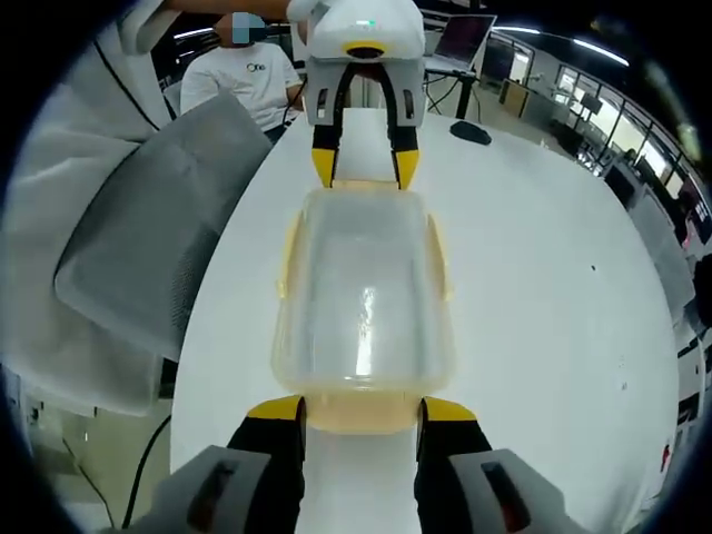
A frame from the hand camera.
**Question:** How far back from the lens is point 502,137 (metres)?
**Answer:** roughly 0.465 m

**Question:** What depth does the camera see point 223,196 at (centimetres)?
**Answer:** roughly 32.1 cm

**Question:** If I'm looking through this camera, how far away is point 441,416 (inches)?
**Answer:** roughly 3.3 in

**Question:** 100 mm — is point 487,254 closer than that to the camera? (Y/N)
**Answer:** N

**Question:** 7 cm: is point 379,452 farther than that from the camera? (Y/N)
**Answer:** Y

